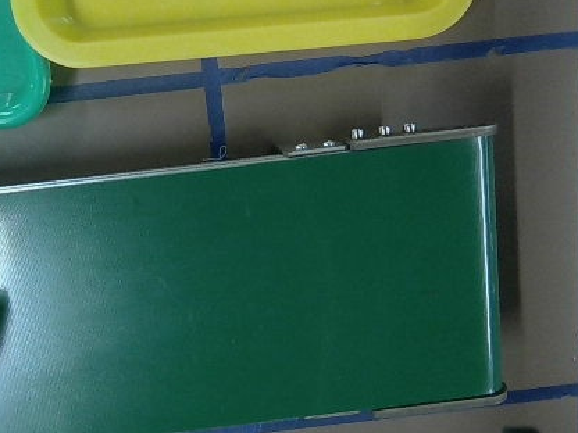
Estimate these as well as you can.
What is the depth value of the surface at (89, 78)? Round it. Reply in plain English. The surface at (89, 78) lies at roughly 15in from the camera.
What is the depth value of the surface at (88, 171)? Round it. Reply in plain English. The surface at (88, 171) lies at roughly 16in from the camera.
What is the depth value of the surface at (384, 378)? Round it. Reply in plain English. The surface at (384, 378) lies at roughly 15in from the camera.
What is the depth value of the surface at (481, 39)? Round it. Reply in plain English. The surface at (481, 39) lies at roughly 16in from the camera.
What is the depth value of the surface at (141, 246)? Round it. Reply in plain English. The surface at (141, 246) lies at roughly 14in from the camera.
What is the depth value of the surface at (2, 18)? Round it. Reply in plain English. The surface at (2, 18) lies at roughly 15in from the camera.
